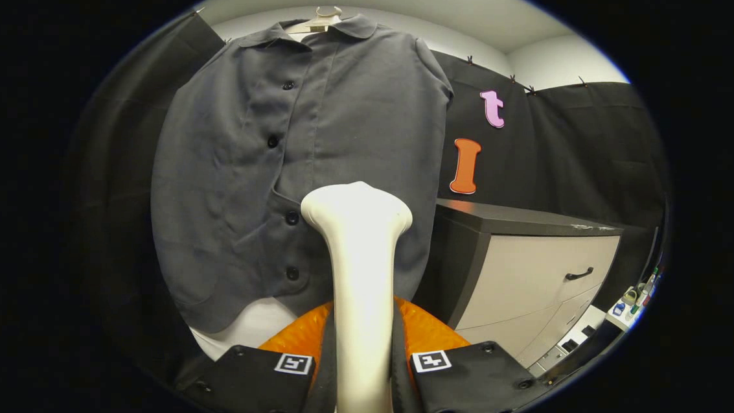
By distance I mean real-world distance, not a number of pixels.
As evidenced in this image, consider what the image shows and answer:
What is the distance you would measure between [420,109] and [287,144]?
18.0cm

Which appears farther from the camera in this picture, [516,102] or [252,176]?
[516,102]

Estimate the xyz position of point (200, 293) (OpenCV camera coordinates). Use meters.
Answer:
(-0.232, 0.135, 0.203)

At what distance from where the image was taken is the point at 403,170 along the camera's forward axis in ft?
0.825

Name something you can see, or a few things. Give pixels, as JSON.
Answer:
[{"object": "hanger", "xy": [317, 21]}]

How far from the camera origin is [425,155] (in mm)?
248

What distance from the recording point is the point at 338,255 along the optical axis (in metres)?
0.131

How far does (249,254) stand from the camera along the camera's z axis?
0.234 m

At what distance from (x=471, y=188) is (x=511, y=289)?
0.923m

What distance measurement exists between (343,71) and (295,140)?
0.473 feet

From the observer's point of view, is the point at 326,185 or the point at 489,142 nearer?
the point at 326,185

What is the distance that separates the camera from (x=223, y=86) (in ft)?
0.719

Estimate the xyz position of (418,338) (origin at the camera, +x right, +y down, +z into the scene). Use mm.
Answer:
(26, 73, 83)

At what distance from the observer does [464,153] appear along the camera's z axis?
100.5 centimetres

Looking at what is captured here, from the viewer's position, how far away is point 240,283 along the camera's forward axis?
232 millimetres

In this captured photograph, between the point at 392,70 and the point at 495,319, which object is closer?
the point at 495,319

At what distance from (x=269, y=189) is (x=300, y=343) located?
0.662 feet

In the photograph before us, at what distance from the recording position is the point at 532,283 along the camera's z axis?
224mm
